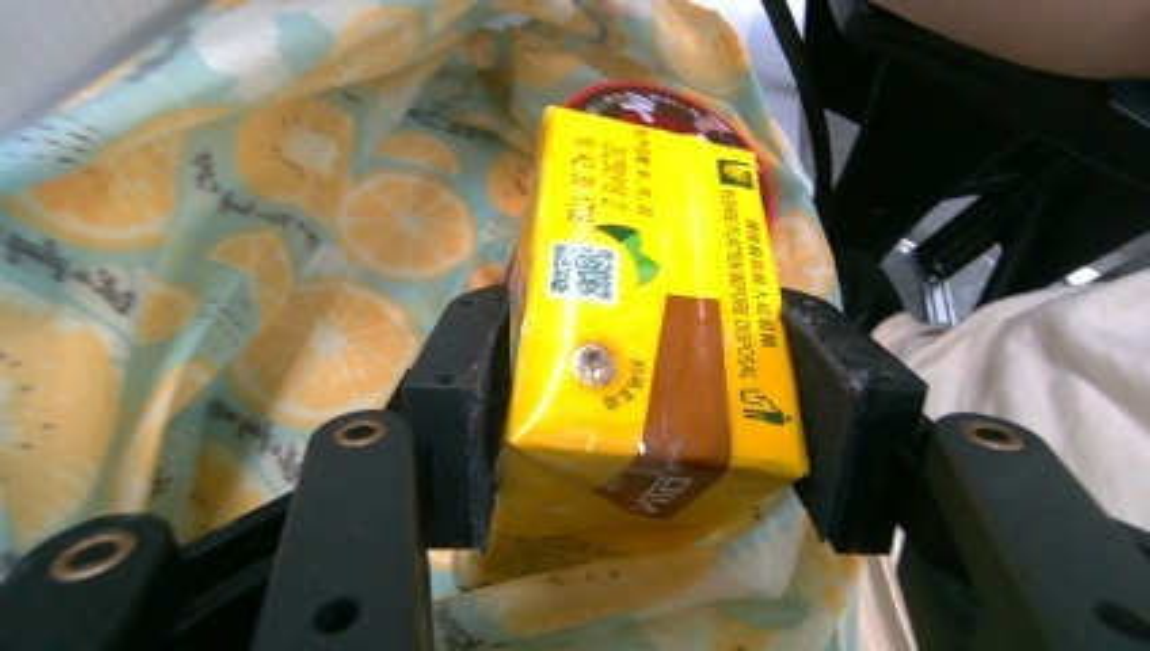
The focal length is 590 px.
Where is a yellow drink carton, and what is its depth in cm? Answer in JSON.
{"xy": [652, 443], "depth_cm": 7.8}
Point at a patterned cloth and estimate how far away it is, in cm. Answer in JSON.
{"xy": [261, 199], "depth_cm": 16.1}
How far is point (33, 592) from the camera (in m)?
0.050
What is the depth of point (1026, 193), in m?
1.293
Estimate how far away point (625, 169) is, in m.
0.105
